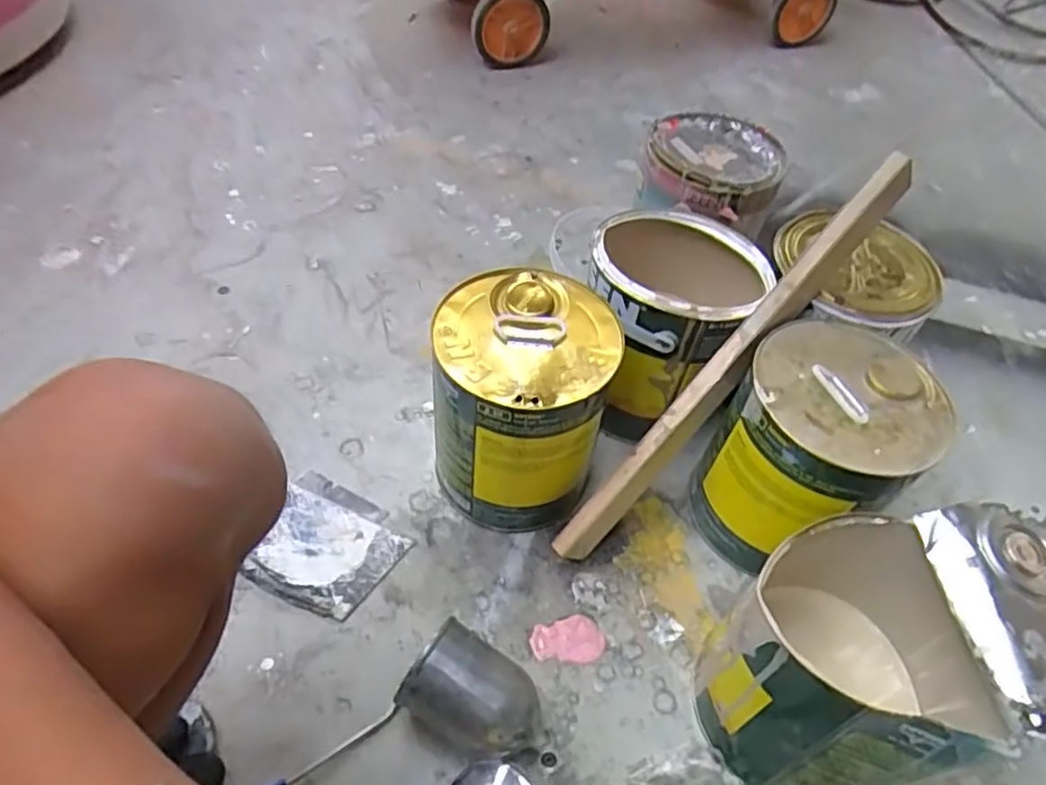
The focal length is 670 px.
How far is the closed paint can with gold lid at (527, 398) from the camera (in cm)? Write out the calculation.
Opposite edges: (522, 266), (522, 532)
Real span ≈ 25.6 cm
Span in the image = 532 - 266 = 266 px
Depth = focal length × real span / span in the image = 670 × 25.6 / 266 = 64.5 cm
